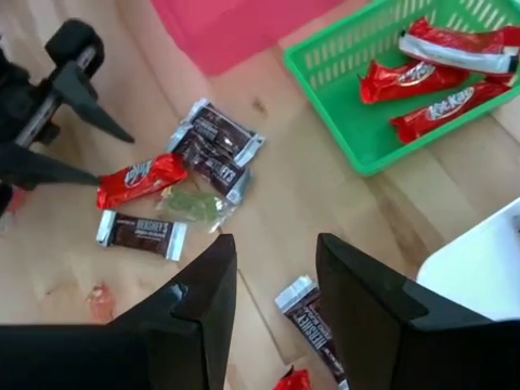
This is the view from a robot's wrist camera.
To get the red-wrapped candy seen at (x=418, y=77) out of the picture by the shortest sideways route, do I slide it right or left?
Right
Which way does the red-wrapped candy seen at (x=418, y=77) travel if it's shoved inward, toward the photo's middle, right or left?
Left
